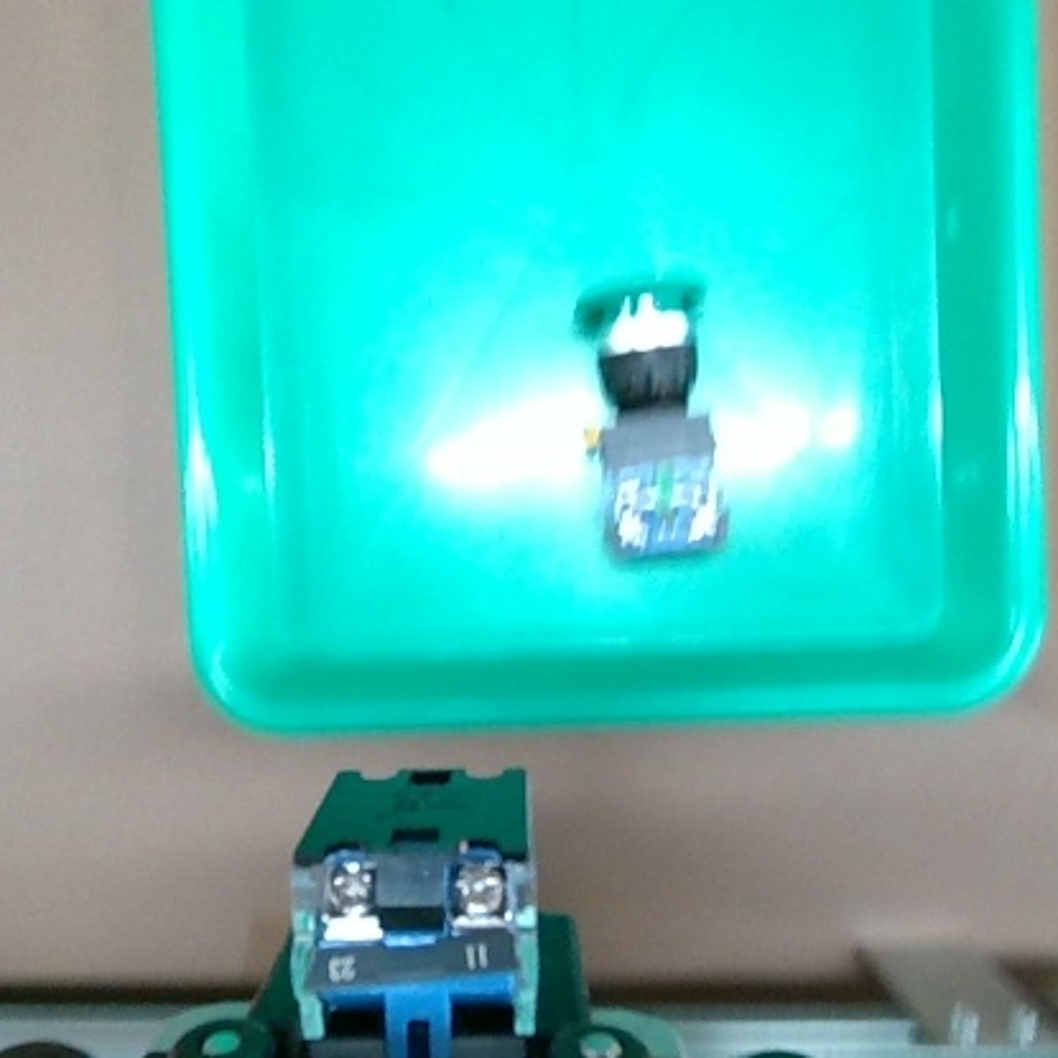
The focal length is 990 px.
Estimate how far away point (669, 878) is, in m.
0.316
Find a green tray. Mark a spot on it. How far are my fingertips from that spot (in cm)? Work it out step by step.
Where the fingertips would meet: pixel (441, 975), depth: about 16.4 cm
Green tray: pixel (406, 179), depth: about 31.0 cm
Ahead = object depth - fingertip depth = 31.0 - 16.4 = 14.6 cm
Right of the fingertips: about -2.1 cm
Down from the fingertips: about -19.7 cm
Straight-line distance = sqrt(ahead^2 + right^2 + down^2) = sqrt(14.6^2 + (-2.1)^2 + (-19.7)^2) = 24.6 cm
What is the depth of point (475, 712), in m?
0.295
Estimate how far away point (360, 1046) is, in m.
0.118
